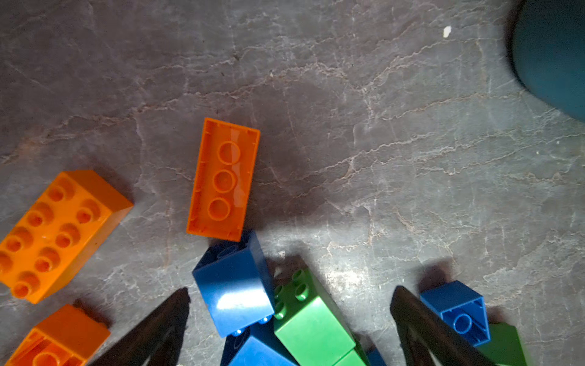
Scanning the image left to right, which of the blue brick near (234, 285) or the small blue slope near (455, 309) would the arm reach last? -> The small blue slope
If the gripper moved a little to the left in this view, would it get closer to the small blue slope near (455, 309)? -> No
